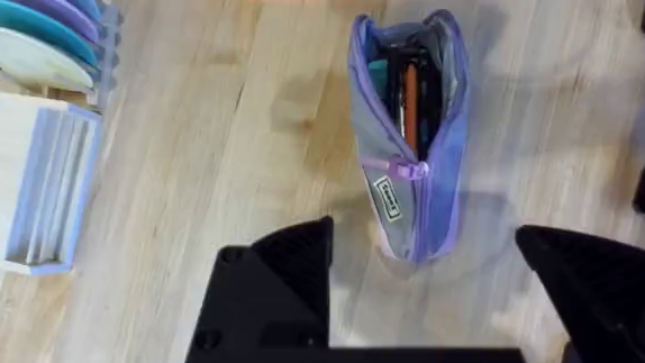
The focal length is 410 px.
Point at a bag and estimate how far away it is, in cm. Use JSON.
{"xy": [412, 185], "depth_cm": 33.0}
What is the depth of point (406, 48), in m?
0.391
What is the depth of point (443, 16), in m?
0.344
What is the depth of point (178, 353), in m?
0.441
